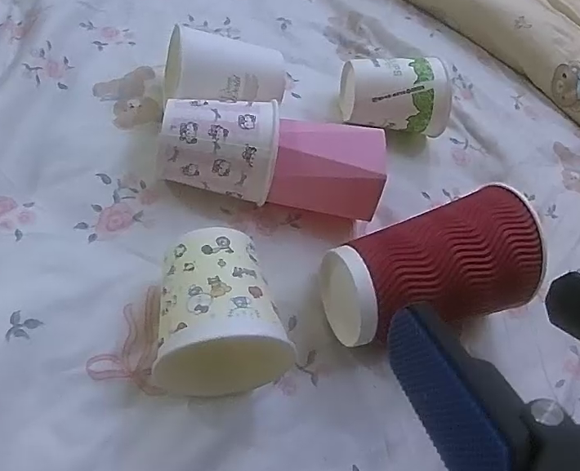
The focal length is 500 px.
- Q: distance between the floral bedsheet at (25, 454) and the green-printed cup at (397, 99)?
[A] 0.36 m
[B] 0.22 m
- [A] 0.36 m
- Please report the distance between the lens and the yellow cartoon cup at (221, 315).
[A] 0.71 m
[B] 0.13 m
[C] 0.40 m
[D] 0.23 m
- [D] 0.23 m
- How far is the pink faceted cup at (332, 168) from the white cartoon cup at (217, 152)?
[A] 0.04 m
[B] 0.24 m
[C] 0.13 m
[D] 0.07 m
- [D] 0.07 m
- depth from camera for the white cartoon cup at (217, 152)
[A] 0.30 m
[B] 2.09 m
[C] 1.10 m
[D] 0.58 m
- [A] 0.30 m
- Can you tell if the plain white cup at (225, 66) is closer to the camera than the floral bedsheet at (25, 454)?
[A] No
[B] Yes
- [A] No
- Of the green-printed cup at (397, 99) and the pink faceted cup at (332, 168), which lies nearer to the camera?
[A] the pink faceted cup
[B] the green-printed cup
- [A] the pink faceted cup
